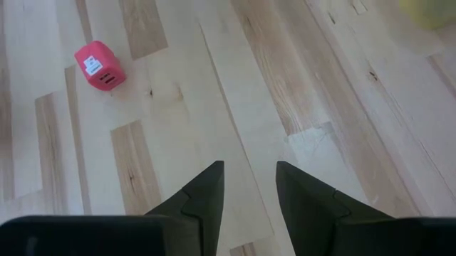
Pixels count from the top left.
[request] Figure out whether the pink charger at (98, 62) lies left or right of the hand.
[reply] Left, no doubt.
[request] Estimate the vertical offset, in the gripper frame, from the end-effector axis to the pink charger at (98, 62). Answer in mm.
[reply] It's 36mm up in the gripper's frame.
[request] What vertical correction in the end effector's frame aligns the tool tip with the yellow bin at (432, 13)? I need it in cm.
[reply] Go 8.4cm up.
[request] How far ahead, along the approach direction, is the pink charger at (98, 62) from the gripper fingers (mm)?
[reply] Roughly 154mm ahead of the tips.
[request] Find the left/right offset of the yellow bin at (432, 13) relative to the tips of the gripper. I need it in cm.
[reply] Should be 19.2cm to the right.
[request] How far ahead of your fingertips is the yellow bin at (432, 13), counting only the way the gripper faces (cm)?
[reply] 16.1cm in the pointing direction.
